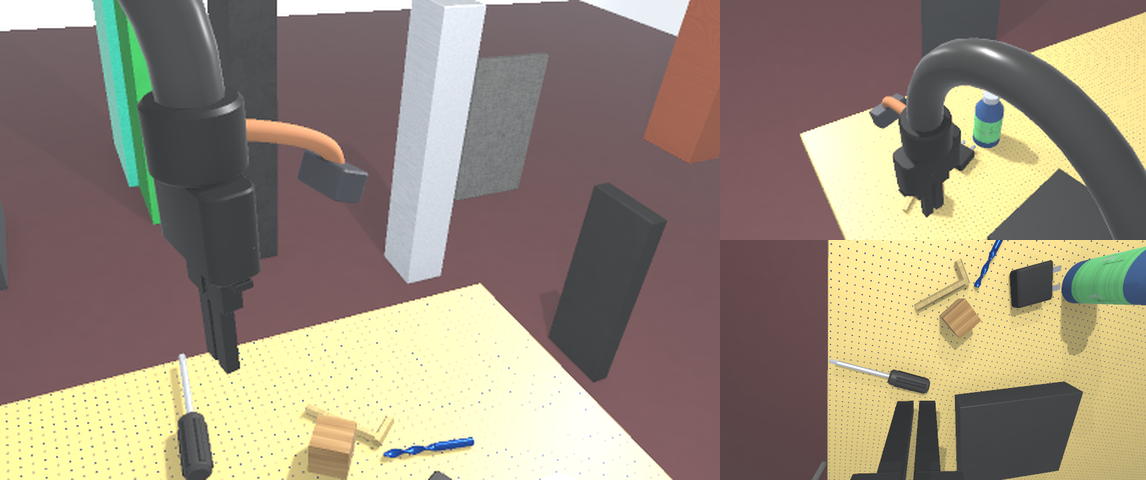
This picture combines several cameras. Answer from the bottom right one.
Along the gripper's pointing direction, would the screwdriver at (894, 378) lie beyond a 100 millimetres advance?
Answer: nope
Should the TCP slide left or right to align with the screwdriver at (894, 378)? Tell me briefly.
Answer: The screwdriver at (894, 378)? left.
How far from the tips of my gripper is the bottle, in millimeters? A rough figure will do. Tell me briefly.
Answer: I'd put it at 233 millimetres.
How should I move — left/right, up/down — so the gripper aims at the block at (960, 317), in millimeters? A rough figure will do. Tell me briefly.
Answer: About 49 millimetres to the right and 66 millimetres up.
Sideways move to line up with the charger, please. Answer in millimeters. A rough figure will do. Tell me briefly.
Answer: Maybe 140 millimetres to the right.
